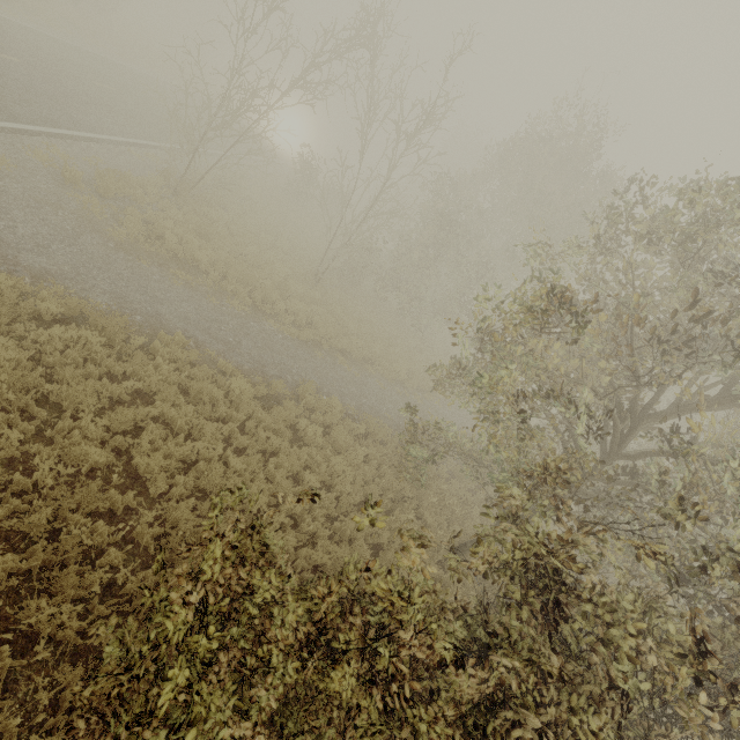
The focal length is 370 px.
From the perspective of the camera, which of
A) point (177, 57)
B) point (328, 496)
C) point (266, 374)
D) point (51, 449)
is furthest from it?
point (177, 57)

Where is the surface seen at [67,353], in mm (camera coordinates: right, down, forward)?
(-5979, -332, 7316)

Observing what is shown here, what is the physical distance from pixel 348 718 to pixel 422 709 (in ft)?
4.63

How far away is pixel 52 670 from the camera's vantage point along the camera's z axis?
15.1 ft

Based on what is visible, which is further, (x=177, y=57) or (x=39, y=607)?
(x=177, y=57)

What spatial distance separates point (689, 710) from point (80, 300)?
11.2 meters

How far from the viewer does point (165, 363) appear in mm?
8664

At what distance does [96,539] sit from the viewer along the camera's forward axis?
570 cm

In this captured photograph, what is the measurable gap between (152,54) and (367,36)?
76.5ft

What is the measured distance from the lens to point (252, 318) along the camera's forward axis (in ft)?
42.9

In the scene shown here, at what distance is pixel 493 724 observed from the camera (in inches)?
126

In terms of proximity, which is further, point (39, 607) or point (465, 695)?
point (39, 607)

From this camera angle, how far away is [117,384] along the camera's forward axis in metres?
7.86

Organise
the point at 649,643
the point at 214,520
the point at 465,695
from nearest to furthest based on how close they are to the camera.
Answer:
the point at 214,520, the point at 465,695, the point at 649,643

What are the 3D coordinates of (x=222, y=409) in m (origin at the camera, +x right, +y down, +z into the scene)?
(-3.56, 0.96, 8.94)

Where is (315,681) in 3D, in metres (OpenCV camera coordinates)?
(-0.54, 3.09, 3.66)

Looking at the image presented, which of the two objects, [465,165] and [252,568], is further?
[465,165]

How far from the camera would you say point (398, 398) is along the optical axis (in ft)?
54.2

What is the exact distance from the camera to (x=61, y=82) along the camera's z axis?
48.1 ft

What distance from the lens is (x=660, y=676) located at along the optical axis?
368 cm

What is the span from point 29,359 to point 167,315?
364 cm

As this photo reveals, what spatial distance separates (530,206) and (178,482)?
65.0ft

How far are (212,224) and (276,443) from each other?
10.4 m
